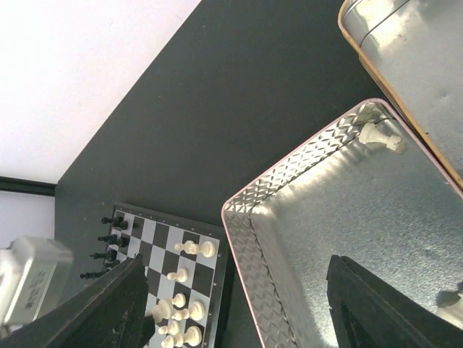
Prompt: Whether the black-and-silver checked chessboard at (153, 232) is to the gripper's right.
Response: no

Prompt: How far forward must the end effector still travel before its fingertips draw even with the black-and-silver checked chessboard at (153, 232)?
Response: 25.5 cm

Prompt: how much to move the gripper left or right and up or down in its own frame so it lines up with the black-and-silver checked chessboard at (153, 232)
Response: left 11.5 cm, down 17.9 cm

